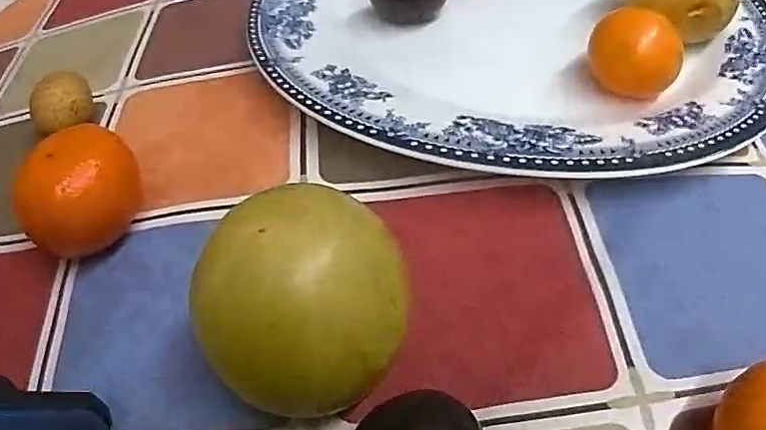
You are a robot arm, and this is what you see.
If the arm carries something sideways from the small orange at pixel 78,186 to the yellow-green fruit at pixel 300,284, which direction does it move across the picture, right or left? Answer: right
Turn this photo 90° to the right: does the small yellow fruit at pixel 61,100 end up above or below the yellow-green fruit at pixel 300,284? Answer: above
